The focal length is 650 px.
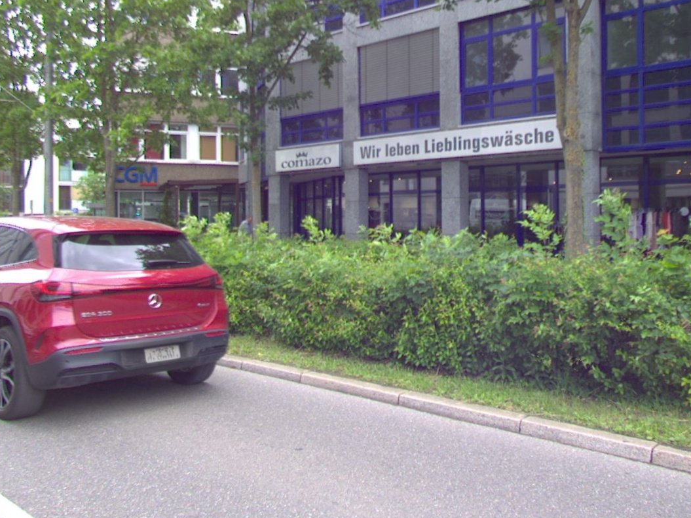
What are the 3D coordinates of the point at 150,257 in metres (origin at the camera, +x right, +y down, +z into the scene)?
(-1.34, -0.02, 4.59)

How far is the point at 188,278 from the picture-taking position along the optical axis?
4.57 m

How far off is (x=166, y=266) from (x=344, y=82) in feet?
53.9

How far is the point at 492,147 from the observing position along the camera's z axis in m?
16.5

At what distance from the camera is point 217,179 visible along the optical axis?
3337 centimetres

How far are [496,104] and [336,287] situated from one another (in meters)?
11.4

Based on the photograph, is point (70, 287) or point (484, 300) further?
point (484, 300)

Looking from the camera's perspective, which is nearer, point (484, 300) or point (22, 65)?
point (484, 300)

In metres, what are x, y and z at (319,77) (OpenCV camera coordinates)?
(-0.74, -5.12, 18.76)

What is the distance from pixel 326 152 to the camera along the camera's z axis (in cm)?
2072

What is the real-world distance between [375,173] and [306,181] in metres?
4.40

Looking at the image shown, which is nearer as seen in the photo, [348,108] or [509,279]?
[509,279]

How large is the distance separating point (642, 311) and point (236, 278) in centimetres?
306

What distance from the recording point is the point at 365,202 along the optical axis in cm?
2037

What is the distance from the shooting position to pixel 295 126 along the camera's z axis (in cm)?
2221

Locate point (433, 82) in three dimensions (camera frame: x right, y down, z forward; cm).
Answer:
(248, -483, 1800)

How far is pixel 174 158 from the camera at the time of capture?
119 feet

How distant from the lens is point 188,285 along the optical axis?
4557 millimetres

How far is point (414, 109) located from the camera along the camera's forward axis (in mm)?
18508

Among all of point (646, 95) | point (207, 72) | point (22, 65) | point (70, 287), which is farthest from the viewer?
point (22, 65)

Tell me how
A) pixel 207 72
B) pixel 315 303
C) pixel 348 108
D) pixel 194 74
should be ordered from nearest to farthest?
1. pixel 315 303
2. pixel 207 72
3. pixel 194 74
4. pixel 348 108

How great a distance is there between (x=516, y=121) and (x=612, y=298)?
475 inches

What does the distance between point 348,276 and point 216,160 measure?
27.8 meters
